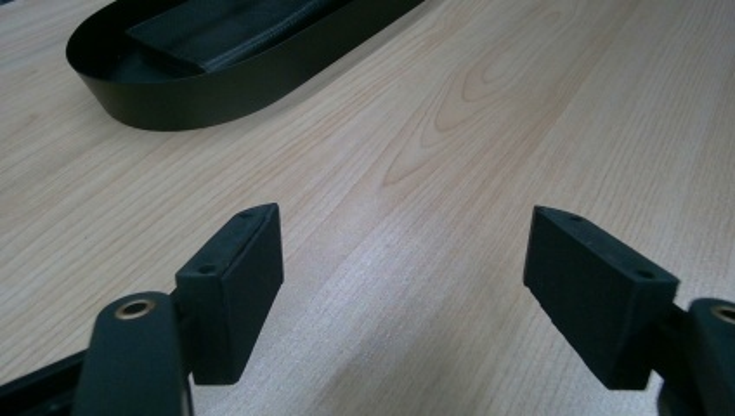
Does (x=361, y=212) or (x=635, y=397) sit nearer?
(x=635, y=397)

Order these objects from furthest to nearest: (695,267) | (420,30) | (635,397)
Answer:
(420,30)
(695,267)
(635,397)

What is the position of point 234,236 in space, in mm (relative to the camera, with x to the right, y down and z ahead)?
(-28, 6, 81)

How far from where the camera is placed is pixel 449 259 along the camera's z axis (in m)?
0.146

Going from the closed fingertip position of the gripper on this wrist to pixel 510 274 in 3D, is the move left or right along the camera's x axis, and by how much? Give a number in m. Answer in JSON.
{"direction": "right", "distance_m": 0.043}

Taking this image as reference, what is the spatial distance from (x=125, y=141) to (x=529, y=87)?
0.754 ft

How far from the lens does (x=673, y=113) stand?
0.187 metres

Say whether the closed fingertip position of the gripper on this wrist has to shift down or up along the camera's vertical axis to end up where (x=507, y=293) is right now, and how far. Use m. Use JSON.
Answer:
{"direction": "down", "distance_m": 0.023}

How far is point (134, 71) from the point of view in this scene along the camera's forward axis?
0.845ft

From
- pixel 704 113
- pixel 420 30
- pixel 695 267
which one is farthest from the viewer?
pixel 420 30

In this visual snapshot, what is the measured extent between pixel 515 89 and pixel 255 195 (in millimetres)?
153

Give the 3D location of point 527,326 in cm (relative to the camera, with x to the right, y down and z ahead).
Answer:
(5.4, 4.0, 12.7)

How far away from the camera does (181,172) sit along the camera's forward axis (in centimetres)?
19.1

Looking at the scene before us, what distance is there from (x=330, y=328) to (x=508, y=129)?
0.432ft

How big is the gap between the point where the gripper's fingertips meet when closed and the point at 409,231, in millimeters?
43

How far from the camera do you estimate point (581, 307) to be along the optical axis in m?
0.078

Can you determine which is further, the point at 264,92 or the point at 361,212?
the point at 264,92

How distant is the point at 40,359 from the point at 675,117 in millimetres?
292

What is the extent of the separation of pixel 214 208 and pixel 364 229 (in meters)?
0.071

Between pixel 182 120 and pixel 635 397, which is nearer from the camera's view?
pixel 635 397

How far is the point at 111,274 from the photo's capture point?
0.154 m

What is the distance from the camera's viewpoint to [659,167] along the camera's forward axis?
0.544 ft

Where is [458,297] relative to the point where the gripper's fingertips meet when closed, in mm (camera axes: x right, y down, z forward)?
(23, 25, 22)

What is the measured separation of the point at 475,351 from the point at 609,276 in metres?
0.064

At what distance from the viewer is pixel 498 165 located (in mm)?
175

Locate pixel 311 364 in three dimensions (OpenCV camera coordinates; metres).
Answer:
(-0.019, 0.052, 0.125)

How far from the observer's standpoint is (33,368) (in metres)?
0.131
